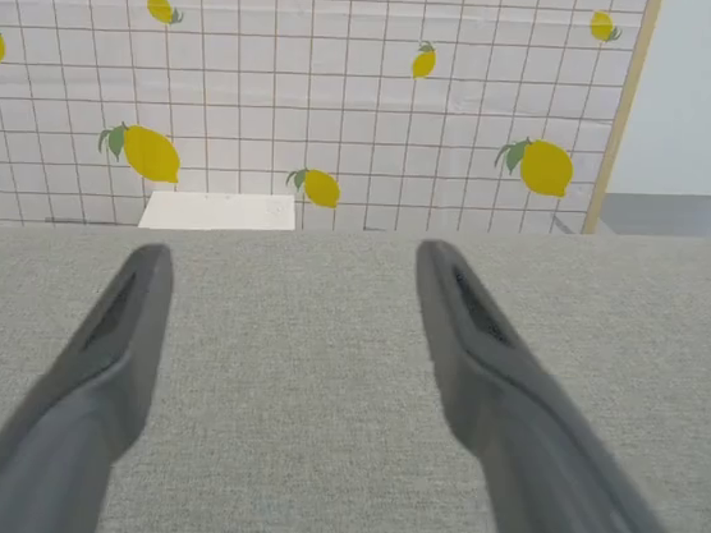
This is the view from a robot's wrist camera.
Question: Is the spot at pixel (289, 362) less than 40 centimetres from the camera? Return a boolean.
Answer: true

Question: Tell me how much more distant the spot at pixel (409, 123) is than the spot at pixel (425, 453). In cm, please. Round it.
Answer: 64

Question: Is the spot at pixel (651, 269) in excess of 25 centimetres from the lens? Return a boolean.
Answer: true

